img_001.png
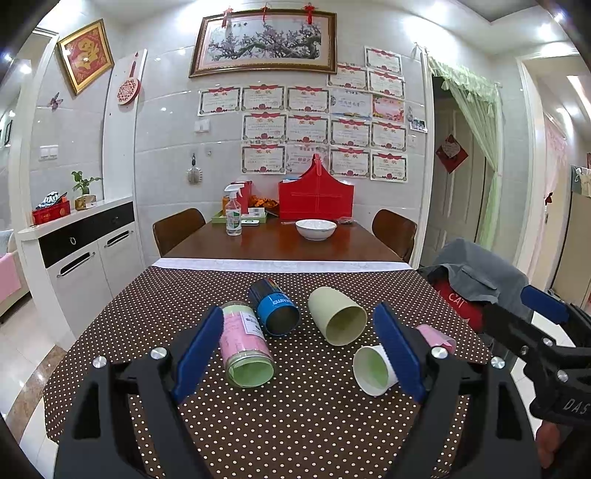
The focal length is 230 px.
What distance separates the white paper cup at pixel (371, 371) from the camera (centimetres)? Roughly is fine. Approximately 29 cm.
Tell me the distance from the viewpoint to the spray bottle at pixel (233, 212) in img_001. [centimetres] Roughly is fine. 91 cm or so.
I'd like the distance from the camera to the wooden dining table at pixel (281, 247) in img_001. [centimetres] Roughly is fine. Somewhere near 82 cm.
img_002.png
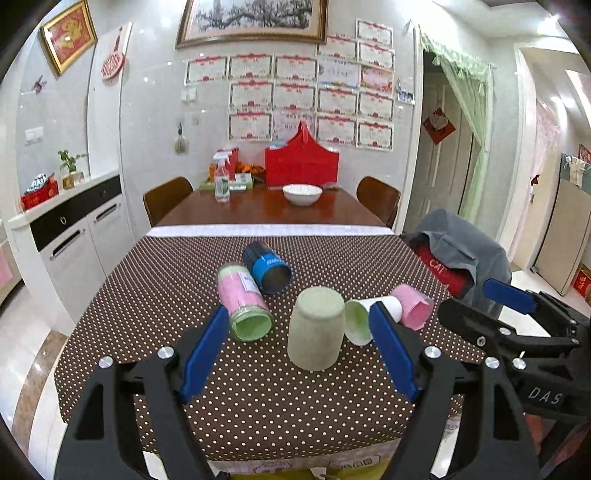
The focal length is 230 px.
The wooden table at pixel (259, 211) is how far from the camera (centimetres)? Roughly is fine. I'd estimate 85 cm.
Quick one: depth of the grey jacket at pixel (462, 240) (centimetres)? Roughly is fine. It's about 67 cm away.
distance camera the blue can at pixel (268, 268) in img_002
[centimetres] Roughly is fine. Maybe 40 cm.
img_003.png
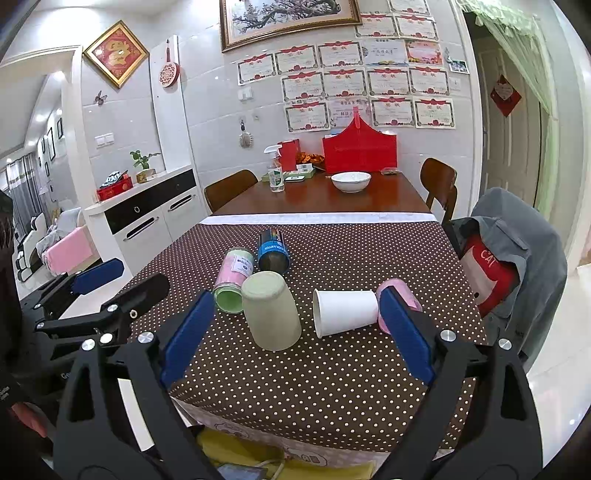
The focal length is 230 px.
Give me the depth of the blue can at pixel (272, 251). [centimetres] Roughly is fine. Around 45 cm.
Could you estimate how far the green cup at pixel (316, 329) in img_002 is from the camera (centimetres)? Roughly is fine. Estimated at 26 cm.
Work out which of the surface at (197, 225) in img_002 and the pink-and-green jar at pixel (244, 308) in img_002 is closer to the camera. That's the pink-and-green jar at pixel (244, 308) in img_002.
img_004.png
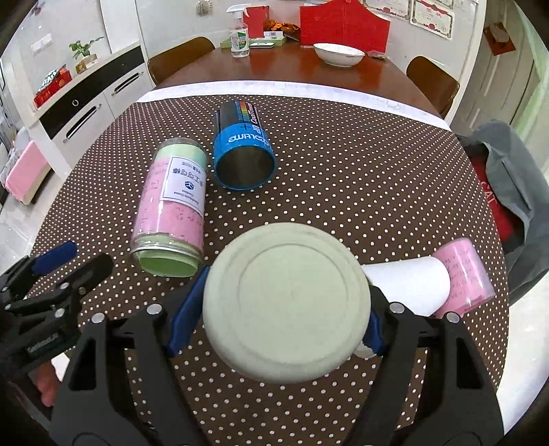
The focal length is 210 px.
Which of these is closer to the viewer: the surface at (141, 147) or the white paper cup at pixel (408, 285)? The white paper cup at pixel (408, 285), by the look of it.
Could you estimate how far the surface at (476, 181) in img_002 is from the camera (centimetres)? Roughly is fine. Around 159 cm.
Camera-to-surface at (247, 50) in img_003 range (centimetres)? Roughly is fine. Roughly 118 cm.
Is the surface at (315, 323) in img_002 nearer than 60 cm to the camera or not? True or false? true
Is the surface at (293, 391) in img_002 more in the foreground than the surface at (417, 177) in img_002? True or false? true
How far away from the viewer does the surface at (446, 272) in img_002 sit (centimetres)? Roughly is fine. About 69 cm.
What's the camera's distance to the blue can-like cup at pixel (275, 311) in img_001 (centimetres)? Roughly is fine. Around 37 cm.
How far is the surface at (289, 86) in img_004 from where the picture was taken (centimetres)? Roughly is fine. I'd say 41 cm.
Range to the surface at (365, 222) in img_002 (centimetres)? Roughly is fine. Somewhere near 81 cm.
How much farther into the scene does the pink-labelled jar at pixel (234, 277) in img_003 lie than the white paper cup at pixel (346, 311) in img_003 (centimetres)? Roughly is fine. Something like 9 cm.
